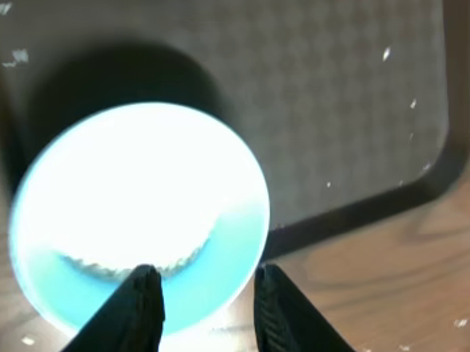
(1) If the camera had to face the small bowl seen at (67,293) squarely, which way would it rotate, left or right?
Solution: left
(2) If a spotlight crossed the photo starting at the left edge, would it light the small bowl seen at (67,293) before or after lighting the centre?
Solution: before
